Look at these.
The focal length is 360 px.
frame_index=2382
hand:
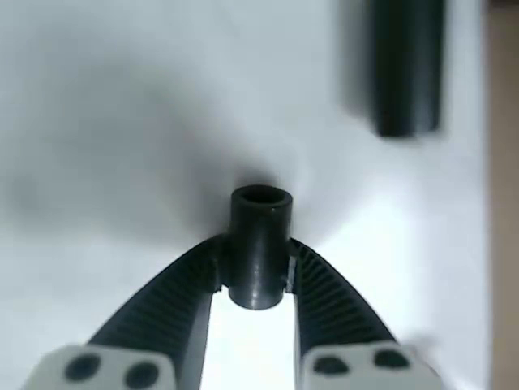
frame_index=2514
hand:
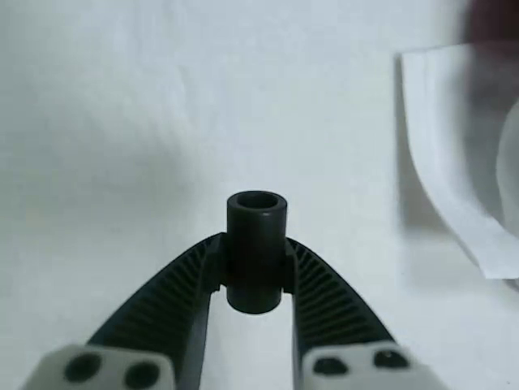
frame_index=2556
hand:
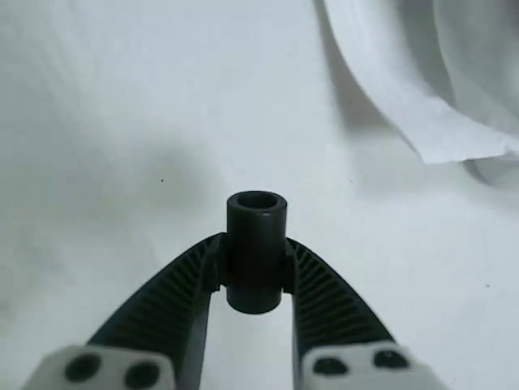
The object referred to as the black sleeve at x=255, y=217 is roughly 4.4 cm long.
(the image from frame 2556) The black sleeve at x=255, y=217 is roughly 2.2 cm across.
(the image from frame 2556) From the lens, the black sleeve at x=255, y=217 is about 11.7 cm away.
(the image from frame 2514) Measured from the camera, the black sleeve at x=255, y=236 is 12.0 cm away.
